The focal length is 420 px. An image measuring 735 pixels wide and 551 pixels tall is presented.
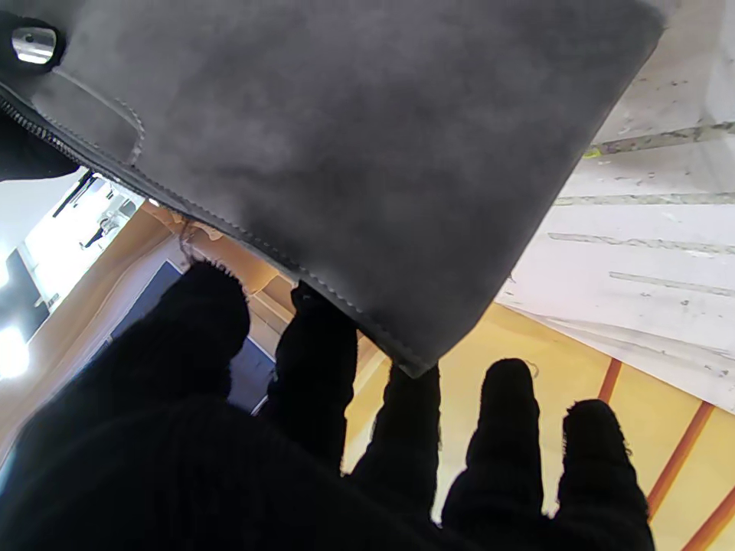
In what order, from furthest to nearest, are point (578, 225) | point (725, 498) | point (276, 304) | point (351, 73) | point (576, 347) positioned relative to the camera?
1. point (276, 304)
2. point (576, 347)
3. point (725, 498)
4. point (578, 225)
5. point (351, 73)

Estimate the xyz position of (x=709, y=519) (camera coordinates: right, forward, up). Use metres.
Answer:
(0.315, 0.381, -0.225)

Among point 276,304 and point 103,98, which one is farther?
point 276,304

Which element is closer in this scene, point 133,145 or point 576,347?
point 133,145

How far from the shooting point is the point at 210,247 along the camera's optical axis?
93.5 centimetres

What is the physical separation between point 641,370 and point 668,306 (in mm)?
191

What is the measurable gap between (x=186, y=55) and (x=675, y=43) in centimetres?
17.9

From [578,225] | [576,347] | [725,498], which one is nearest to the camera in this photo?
[578,225]

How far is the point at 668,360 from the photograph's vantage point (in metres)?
0.416

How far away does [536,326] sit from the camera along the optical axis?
0.554 m

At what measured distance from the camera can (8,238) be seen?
3.608 ft

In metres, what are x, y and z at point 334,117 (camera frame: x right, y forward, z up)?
(-0.010, 0.131, 0.050)

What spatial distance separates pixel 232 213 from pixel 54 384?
111.9 centimetres

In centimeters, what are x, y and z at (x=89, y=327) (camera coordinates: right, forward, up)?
(-68.9, 102.3, -12.8)

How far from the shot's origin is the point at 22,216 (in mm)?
1090

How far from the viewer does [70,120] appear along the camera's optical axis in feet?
0.460

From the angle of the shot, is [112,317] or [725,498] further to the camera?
[112,317]

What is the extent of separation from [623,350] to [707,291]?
20.3 centimetres

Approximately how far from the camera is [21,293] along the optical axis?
12.894ft

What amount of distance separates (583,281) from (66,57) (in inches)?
15.35

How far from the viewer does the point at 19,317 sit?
376.4cm

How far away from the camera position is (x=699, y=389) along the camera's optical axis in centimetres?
42.9

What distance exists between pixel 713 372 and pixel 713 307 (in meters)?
0.127
